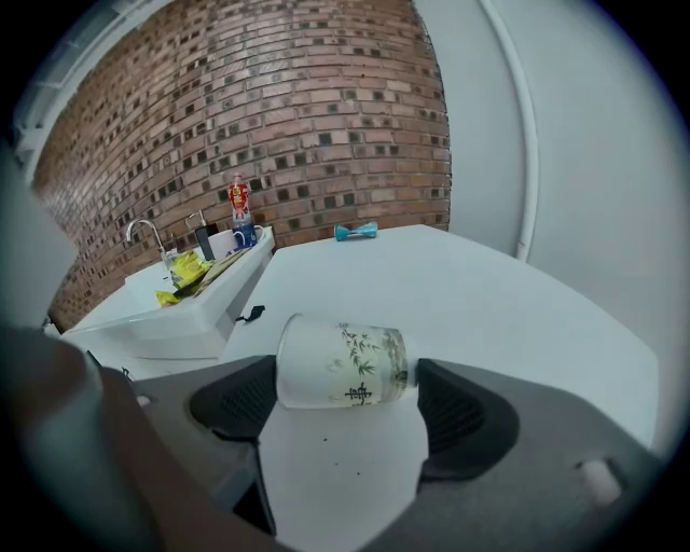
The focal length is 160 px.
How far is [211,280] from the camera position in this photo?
0.882 ft

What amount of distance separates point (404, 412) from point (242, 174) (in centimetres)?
77.1

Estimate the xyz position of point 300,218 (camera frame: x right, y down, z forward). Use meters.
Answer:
(-0.183, -0.234, 0.622)

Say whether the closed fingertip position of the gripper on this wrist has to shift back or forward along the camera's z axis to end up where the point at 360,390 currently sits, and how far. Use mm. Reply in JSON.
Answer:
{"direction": "back", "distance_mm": 28}

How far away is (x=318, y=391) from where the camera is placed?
76mm

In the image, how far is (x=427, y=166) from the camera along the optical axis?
0.604m

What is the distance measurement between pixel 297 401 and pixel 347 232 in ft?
1.591

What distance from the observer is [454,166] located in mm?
595

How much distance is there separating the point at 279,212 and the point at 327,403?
2.169 feet

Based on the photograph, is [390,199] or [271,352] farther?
[390,199]

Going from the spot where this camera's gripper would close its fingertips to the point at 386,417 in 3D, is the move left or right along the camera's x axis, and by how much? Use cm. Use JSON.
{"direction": "right", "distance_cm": 3.8}

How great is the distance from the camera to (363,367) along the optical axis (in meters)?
0.081

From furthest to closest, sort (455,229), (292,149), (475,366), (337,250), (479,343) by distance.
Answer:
(455,229) → (292,149) → (337,250) → (479,343) → (475,366)

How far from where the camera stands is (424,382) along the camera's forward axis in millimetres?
74

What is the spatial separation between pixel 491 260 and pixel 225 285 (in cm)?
55.6

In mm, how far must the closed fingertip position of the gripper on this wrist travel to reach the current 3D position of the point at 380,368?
35

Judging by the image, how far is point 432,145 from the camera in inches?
22.05

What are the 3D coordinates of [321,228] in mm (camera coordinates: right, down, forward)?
(-100, -202, 656)

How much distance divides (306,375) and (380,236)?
51.7 centimetres

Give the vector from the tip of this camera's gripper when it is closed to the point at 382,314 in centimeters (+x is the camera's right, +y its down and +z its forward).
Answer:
(5.4, -0.4, 10.4)

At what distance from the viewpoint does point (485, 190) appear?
1.576 feet

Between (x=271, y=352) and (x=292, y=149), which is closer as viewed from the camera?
(x=271, y=352)

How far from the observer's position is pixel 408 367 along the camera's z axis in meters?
0.085

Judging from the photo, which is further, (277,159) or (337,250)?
(277,159)

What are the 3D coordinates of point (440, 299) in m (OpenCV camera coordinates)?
(0.138, 0.033, 0.219)

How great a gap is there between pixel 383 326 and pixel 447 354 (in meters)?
0.079

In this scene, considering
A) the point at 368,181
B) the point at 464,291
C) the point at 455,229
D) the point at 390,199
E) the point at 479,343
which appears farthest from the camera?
the point at 455,229
